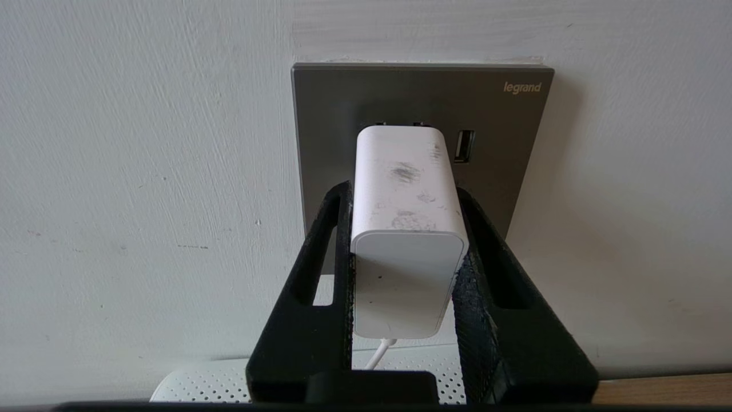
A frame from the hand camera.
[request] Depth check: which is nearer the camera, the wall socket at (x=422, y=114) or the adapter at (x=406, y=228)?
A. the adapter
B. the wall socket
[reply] A
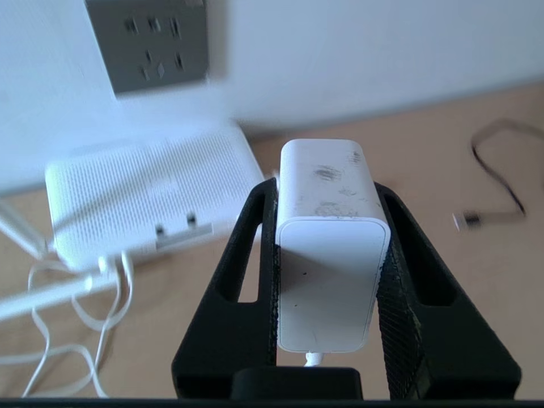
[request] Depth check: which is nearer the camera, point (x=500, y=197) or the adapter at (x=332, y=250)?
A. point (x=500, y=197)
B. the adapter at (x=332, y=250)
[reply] B
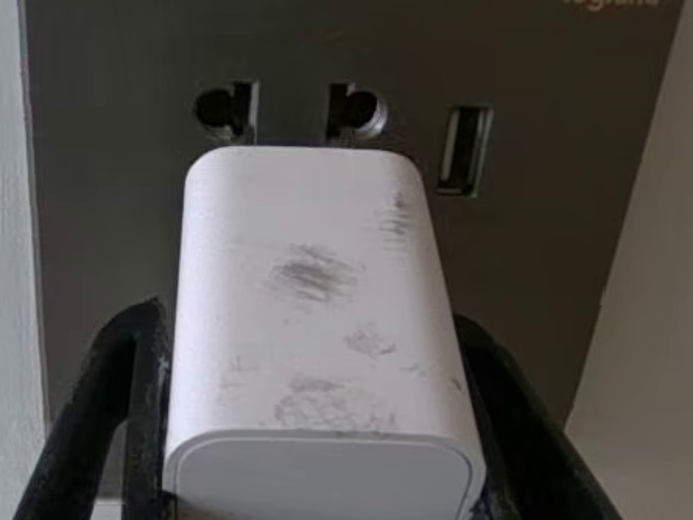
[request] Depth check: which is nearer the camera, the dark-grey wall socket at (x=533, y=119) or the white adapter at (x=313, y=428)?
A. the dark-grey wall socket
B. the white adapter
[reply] B
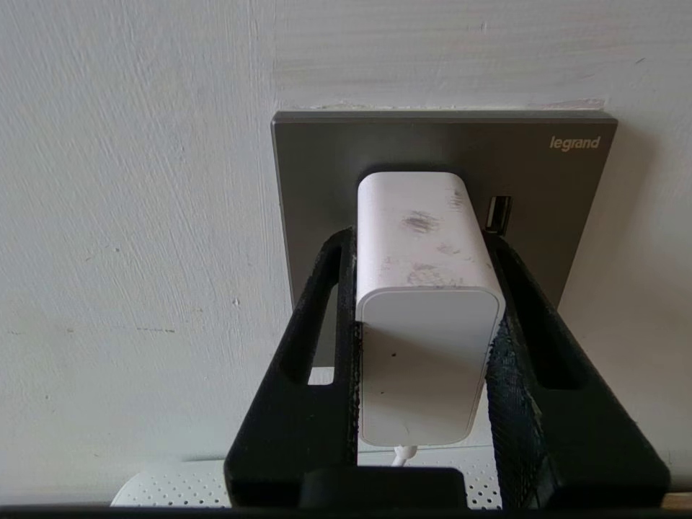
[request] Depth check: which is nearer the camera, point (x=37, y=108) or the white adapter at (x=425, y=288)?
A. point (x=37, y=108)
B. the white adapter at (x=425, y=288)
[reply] B
